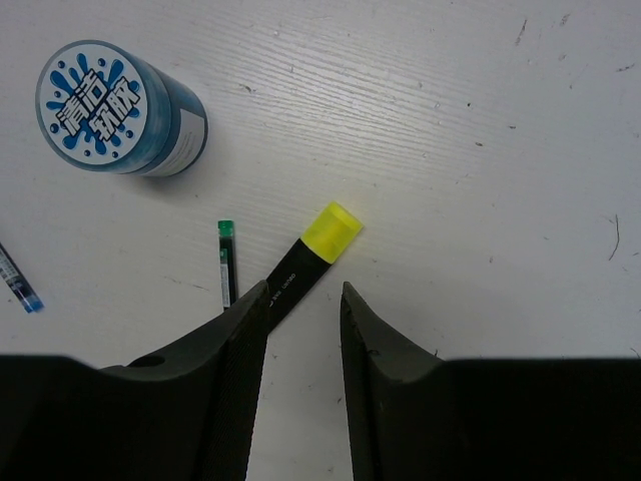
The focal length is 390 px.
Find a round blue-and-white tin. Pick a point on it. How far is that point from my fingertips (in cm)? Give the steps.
Where the fingertips would meet: at (304, 290), depth ≈ 14.9 cm
Round blue-and-white tin: at (114, 115), depth ≈ 19.4 cm
Forward = object depth − fingertip depth = 19.4 − 14.9 = 4.5 cm
Right of the fingertips ≈ -9.6 cm
Down from the fingertips ≈ -8.2 cm
Total distance = √(forward² + right² + down²) = √(4.5² + (-9.6)² + (-8.2)²) = 13.4 cm
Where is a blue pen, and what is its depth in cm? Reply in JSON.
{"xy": [10, 273], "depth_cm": 28.2}
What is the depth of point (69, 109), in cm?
19.6
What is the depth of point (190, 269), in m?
0.27
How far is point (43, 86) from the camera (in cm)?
19.5
